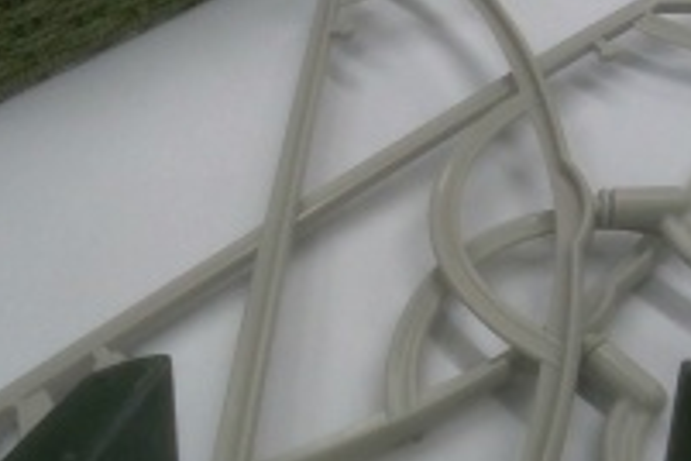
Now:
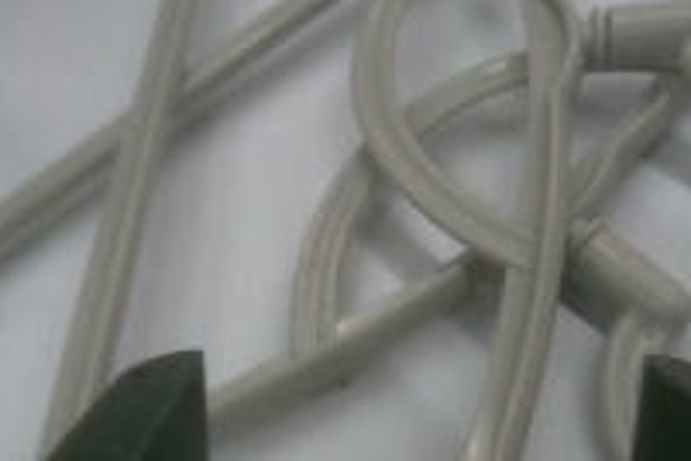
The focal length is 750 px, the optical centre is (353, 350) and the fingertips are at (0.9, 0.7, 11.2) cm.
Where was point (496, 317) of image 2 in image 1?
[532, 396]
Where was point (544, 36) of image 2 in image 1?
[566, 201]
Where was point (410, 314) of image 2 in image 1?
[467, 393]
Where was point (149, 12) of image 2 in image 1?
[269, 152]
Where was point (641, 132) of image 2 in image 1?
[632, 275]
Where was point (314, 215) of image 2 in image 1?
[400, 315]
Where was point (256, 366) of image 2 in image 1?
[352, 422]
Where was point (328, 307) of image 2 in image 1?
[410, 383]
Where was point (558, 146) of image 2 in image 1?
[576, 280]
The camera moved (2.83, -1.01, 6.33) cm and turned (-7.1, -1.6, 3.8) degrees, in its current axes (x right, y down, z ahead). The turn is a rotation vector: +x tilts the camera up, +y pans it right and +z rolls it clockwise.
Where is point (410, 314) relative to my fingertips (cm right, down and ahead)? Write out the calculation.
Match in image 1: (467, 393)
Lens distortion: small
Corrected for the turn = (467, 393) rotated by (7.1, 1.6, -3.8) degrees = (488, 292)
Shift in x = 488 - 410 = 78 px
Pixels from centre = 488 - 353 = 135 px
Depth = (focal length * move right - pixels from centre * move ahead) / shift = (750 * 2.83 - 135 * 6.33) / 78 = (2122.5 - 854.55) / 78 = 1267.95 / 78 = 16.3 cm
Right of the camera = (x - centre x) * depth / focal length = (410 - 353) * 16.3 / 750 = 1.2 cm
Down from the camera = (y - centre y) * depth / focal length = (314 - 350) * 16.3 / 750 = -0.8 cm
Offset = (right, down, depth) - fingertips = (1.2, -0.8, 16.3) - (0.9, 0.7, 11.2) = (0.3, -1.5, 5.1) cm
Between the fingers? no
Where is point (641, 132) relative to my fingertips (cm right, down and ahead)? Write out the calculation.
Match in image 1: (632, 275)
Lens distortion: small
Corrected for the turn = (632, 275) rotated by (7.1, 1.6, -3.8) degrees = (654, 158)
Shift in y = 158 - 132 = 26 px
Pixels from centre = 158 - 350 = -192 px
Depth = (focal length * move down - pixels from centre * move ahead) / shift = (750 * (-1.01) - (-192) * 6.33) / 26 = (-757.5 - (-1215.36)) / 26 = 457.86 / 26 = 17.6 cm
Right of the camera = (x - centre x) * depth / focal length = (641 - 353) * 17.6 / 750 = 6.8 cm
Down from the camera = (y - centre y) * depth / focal length = (132 - 350) * 17.6 / 750 = -5.1 cm
Offset = (right, down, depth) - fingertips = (6.8, -5.1, 17.6) - (0.9, 0.7, 11.2) = (5.9, -5.8, 6.4) cm
Between the fingers? no
